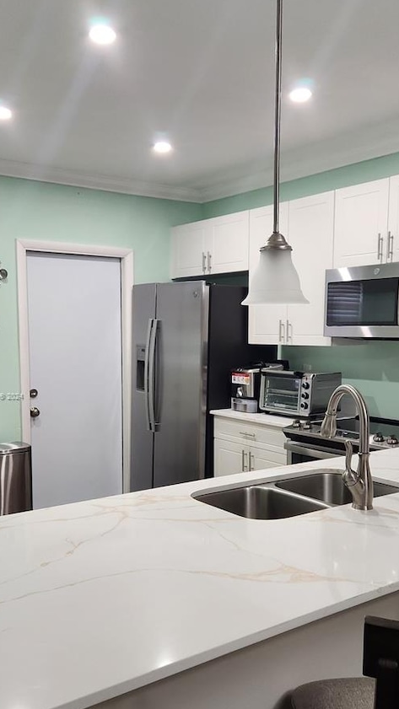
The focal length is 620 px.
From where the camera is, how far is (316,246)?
152 inches

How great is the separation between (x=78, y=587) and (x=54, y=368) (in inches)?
137

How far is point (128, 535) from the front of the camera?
1.58 m

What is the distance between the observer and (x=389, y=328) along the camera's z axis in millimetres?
3325

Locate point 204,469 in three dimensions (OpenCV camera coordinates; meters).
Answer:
(0.04, 0.81, 4.30)

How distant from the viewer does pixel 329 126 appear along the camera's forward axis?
3.63m

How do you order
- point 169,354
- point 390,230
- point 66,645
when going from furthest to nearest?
point 169,354, point 390,230, point 66,645

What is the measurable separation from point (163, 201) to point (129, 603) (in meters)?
4.30

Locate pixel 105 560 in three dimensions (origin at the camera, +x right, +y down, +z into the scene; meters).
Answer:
(-0.22, 0.47, 1.40)

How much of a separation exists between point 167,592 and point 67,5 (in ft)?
6.63

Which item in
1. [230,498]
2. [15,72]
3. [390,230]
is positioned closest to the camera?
[230,498]

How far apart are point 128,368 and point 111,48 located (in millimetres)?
2682

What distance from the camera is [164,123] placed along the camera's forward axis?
3507 mm

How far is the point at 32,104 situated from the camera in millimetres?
3187

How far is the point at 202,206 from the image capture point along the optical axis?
17.6 ft

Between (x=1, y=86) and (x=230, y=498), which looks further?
(x=1, y=86)

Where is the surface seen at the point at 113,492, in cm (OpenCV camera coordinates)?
(-70, 113, 501)

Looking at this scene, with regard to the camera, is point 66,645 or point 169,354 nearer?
point 66,645

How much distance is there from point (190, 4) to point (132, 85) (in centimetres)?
76

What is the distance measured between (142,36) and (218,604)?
2174 millimetres

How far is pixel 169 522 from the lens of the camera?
1.70m

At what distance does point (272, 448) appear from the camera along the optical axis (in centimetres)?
388

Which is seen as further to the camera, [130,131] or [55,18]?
[130,131]
